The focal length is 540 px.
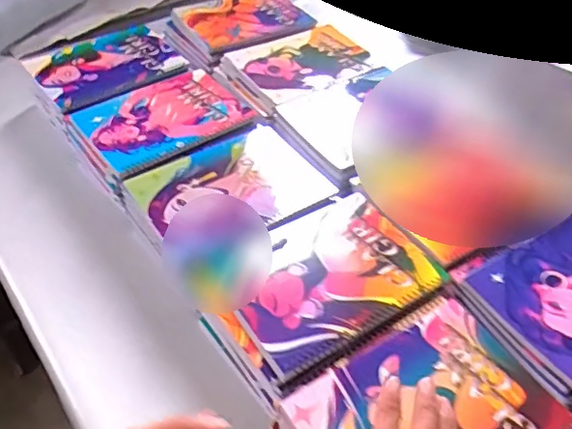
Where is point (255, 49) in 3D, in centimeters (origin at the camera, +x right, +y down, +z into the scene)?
(-4.6, -24.6, 80.9)

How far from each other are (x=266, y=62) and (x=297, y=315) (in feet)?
1.416

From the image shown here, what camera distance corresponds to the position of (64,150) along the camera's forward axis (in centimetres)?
74.5

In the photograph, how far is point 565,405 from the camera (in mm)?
460

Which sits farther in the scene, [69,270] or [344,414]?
[69,270]

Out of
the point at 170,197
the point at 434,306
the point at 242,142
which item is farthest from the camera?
the point at 242,142

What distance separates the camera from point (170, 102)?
28.17 inches

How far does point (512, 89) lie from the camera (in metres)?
0.740

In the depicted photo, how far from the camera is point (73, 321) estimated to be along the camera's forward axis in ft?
1.947

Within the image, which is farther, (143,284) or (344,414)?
(143,284)

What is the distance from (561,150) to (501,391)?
397 millimetres

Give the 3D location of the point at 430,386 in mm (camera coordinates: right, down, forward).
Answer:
(95, 114, 356)

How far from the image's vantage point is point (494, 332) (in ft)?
1.625

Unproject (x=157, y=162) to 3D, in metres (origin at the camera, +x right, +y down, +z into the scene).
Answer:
(-0.152, -0.061, 0.637)

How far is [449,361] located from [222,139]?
368mm

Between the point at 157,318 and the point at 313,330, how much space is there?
216 mm

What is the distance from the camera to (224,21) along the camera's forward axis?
2.842ft

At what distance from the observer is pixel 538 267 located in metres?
0.547

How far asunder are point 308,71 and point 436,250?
357 millimetres

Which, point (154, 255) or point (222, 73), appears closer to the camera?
point (154, 255)

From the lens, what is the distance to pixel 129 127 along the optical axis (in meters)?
0.680

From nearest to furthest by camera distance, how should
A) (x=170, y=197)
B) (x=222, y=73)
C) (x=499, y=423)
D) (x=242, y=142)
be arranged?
(x=499, y=423)
(x=170, y=197)
(x=242, y=142)
(x=222, y=73)

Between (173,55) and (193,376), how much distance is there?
46.9cm
